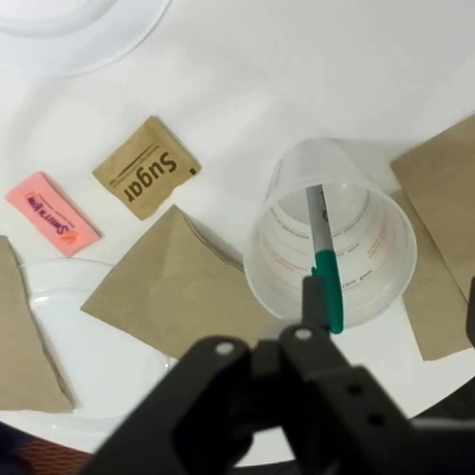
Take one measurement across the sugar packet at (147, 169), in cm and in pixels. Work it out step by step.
Physical span: about 4.6 cm
Edge pixels: (122, 143), (170, 193)
Span in pixels = sqrt((170 - 122)^2 + (193 - 143)^2) = 69 px
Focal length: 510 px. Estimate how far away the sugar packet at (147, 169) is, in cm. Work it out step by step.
Distance from the camera = focal length * physical span / span in pixels = 510 * 4.6 / 69 = 34.0 cm
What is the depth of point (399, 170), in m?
0.364
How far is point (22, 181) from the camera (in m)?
0.357
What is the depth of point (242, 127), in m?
0.346
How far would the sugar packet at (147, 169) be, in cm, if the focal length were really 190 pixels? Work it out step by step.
Distance from the camera = focal length * physical span / span in pixels = 190 * 4.6 / 69 = 12.7 cm
